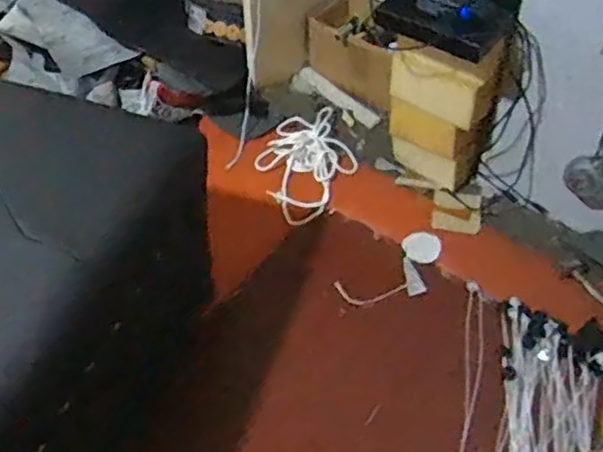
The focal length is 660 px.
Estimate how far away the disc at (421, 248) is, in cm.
110.5
